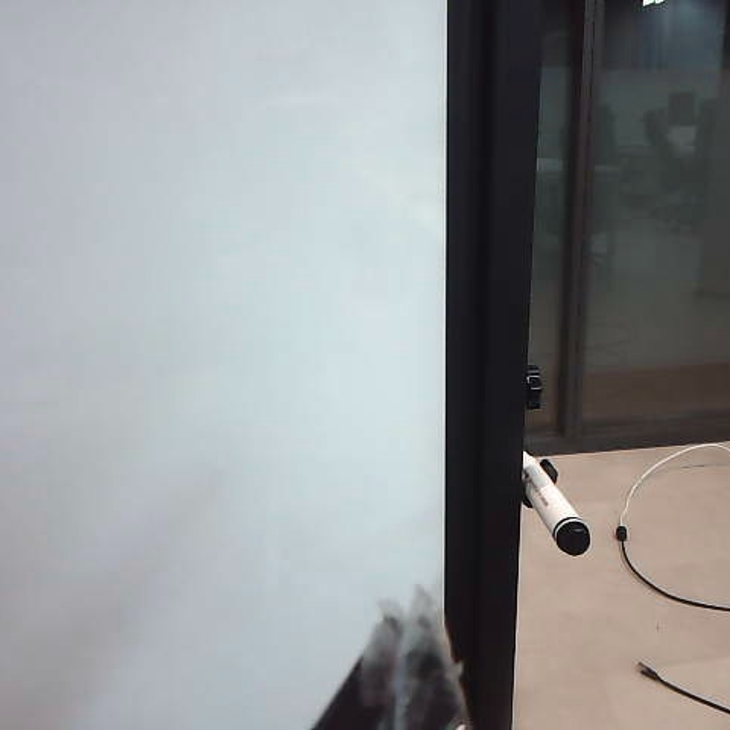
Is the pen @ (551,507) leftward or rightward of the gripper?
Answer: right
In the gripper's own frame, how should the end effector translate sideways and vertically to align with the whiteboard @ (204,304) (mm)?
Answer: left 108 mm, then down 51 mm
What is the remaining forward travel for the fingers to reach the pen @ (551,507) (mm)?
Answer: around 170 mm
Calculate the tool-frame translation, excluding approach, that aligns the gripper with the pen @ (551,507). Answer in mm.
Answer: right 42 mm, then down 137 mm
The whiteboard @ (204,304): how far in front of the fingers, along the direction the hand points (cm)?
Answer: around 19.9 cm
